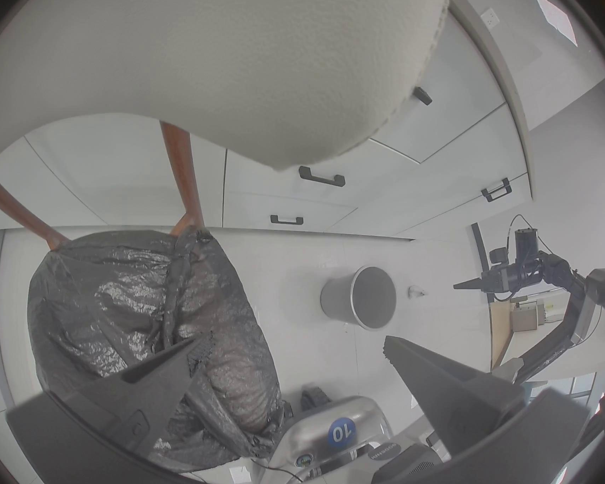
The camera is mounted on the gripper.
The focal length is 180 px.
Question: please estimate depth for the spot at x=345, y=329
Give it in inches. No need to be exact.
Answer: I'd estimate 30 inches.

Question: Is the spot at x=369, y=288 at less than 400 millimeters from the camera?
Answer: no

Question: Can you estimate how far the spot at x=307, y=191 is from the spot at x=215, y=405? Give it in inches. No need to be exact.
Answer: 17 inches or so.

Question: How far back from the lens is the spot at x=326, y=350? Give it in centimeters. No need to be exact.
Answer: 70 centimeters, roughly.

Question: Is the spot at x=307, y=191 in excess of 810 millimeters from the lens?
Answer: no

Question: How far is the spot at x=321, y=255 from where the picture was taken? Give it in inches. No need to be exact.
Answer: About 33 inches.

